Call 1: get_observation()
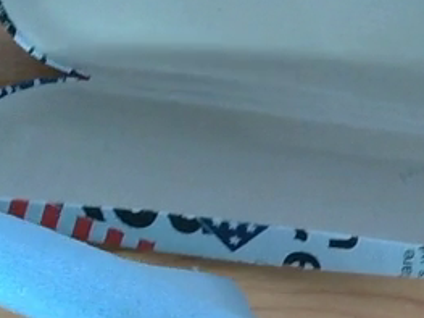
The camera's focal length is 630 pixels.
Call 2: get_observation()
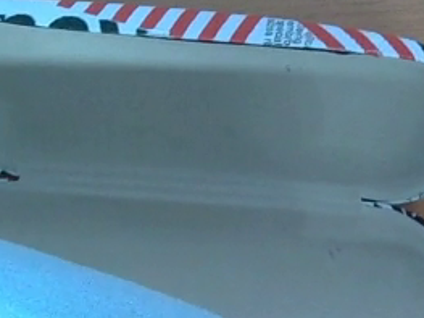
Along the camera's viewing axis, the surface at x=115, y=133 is 7.8 inches out.
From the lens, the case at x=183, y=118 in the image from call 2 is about 7.5 inches away.
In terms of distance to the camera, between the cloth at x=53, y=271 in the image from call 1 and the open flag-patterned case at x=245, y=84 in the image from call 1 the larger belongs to the open flag-patterned case.
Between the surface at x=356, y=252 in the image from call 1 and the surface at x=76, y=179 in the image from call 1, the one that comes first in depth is the surface at x=356, y=252 in the image from call 1.
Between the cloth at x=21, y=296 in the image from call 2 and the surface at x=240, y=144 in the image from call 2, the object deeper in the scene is the surface at x=240, y=144 in the image from call 2.
